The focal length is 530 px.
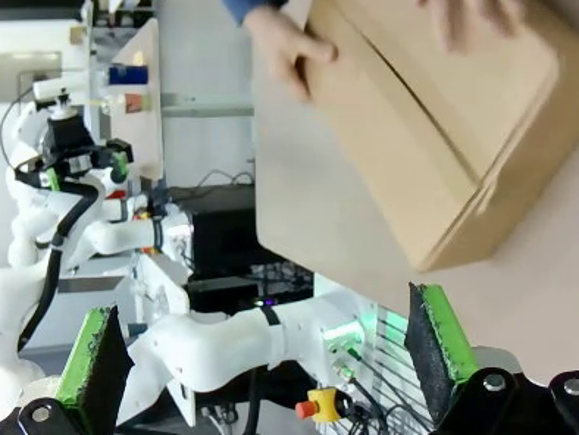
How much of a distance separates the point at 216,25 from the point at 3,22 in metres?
3.504

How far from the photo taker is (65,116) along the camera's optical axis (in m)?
0.733

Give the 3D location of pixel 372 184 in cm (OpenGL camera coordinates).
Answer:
(8.9, 3.5, -56.8)

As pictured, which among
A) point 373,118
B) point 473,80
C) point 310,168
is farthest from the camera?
point 310,168

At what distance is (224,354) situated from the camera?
0.872m

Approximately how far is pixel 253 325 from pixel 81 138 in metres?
0.439

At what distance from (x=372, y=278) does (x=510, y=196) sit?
0.337 metres

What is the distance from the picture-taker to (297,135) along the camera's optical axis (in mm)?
933

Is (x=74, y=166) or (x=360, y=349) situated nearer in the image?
(x=74, y=166)

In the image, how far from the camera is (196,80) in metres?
3.502

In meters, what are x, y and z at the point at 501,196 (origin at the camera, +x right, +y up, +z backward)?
(0.188, 0.017, -0.448)

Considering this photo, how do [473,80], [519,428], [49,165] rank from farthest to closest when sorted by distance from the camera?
1. [49,165]
2. [473,80]
3. [519,428]

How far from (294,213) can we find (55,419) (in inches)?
34.38

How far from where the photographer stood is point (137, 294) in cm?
261.2

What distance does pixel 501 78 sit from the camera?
39.5cm

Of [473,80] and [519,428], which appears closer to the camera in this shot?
[519,428]

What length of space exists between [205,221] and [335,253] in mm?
1228

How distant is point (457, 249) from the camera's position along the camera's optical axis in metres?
0.494

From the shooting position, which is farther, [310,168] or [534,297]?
[310,168]

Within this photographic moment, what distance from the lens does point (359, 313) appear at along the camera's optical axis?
3.326 feet

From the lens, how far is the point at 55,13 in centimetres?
534.7

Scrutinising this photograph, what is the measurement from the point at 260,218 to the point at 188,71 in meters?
2.776

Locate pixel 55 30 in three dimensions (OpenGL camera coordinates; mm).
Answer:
(-2647, 2123, -5425)
